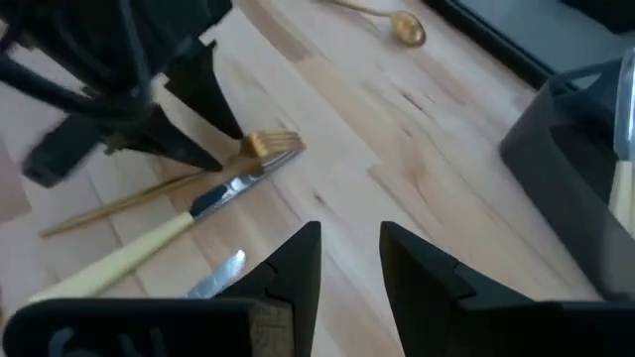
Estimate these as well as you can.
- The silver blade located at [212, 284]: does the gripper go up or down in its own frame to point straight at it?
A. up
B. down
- B
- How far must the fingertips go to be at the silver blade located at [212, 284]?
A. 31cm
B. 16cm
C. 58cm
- B
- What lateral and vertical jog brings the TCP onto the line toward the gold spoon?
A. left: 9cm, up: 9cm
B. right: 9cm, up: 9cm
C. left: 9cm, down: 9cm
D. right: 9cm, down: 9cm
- B
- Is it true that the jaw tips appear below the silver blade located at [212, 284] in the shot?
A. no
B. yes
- A
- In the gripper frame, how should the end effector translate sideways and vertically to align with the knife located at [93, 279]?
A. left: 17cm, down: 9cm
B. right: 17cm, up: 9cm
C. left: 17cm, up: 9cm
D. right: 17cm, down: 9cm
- A
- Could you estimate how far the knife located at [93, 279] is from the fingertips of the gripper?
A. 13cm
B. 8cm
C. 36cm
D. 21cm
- D
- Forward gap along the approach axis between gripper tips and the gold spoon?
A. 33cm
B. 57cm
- A
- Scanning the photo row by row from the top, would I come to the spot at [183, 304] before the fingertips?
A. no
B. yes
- A
